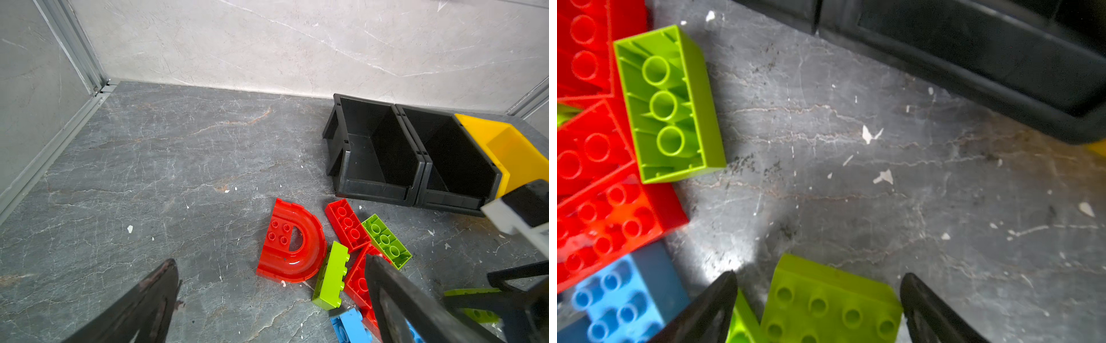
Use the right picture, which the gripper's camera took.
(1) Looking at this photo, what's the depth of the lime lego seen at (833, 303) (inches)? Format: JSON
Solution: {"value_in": 3.5}
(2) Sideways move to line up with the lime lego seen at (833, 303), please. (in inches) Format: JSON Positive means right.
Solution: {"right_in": 0.3}
